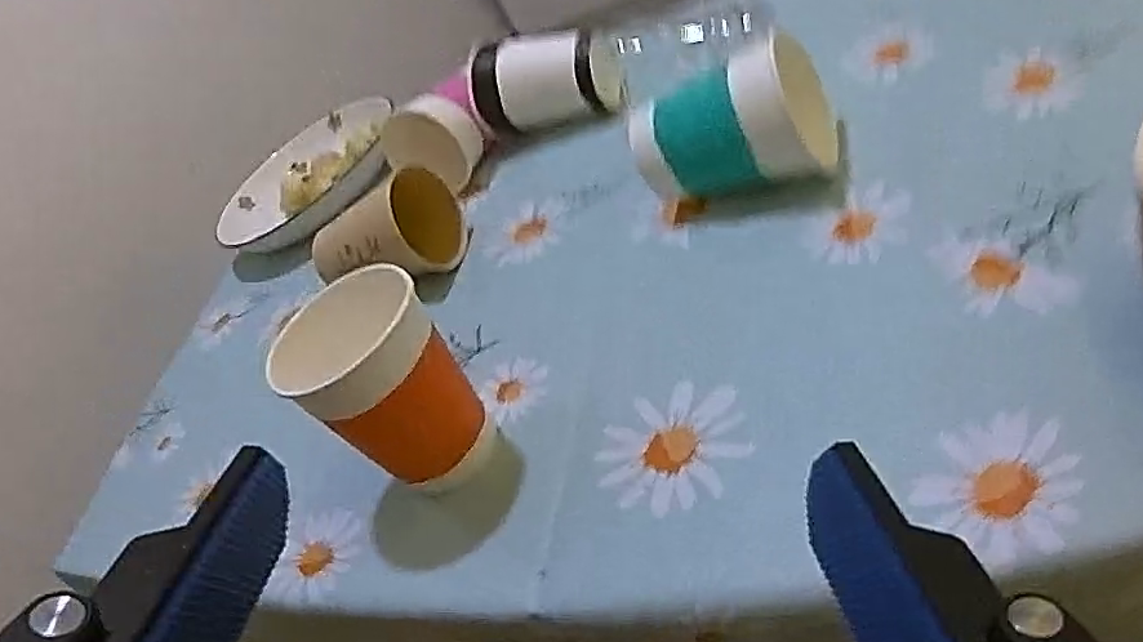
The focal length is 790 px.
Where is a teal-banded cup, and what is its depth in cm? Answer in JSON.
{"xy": [747, 121], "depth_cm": 35.7}
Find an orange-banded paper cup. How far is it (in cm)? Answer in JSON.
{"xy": [404, 419], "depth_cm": 32.0}
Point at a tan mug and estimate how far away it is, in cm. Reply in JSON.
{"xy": [410, 221], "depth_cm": 49.2}
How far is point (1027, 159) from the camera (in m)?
0.311
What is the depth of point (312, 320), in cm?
34.8
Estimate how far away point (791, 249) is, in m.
0.356
